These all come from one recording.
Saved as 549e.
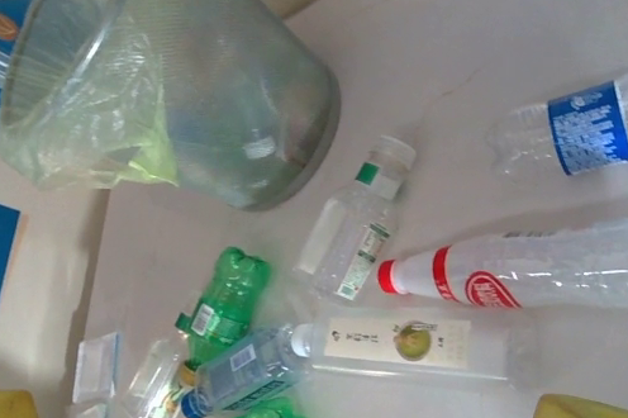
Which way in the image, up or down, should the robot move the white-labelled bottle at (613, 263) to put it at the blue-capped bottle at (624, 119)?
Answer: Up
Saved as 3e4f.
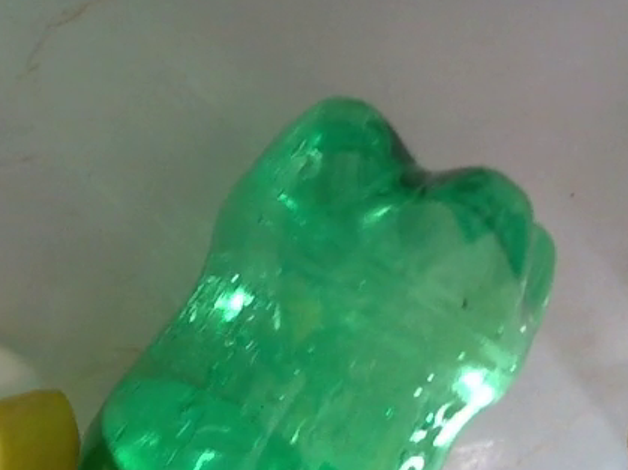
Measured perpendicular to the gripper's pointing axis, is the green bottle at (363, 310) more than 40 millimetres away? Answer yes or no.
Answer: No
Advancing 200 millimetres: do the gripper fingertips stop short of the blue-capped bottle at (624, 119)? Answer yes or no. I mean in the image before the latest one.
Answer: Yes
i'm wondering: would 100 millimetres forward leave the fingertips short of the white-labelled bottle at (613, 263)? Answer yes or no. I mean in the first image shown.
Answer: Yes
